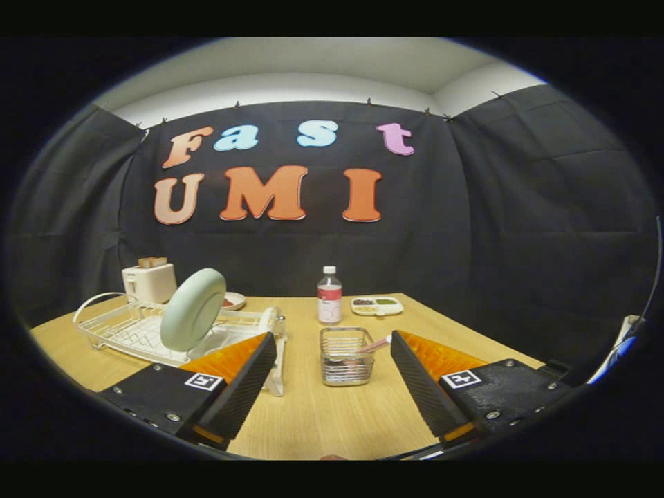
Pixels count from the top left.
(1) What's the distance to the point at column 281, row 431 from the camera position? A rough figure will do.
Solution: Roughly 21 centimeters.
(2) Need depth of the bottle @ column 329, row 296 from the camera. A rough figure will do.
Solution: It's 57 centimeters away.
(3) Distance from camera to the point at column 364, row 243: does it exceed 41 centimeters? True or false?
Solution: true
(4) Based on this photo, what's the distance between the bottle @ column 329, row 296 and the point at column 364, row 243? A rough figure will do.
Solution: About 34 centimeters apart.
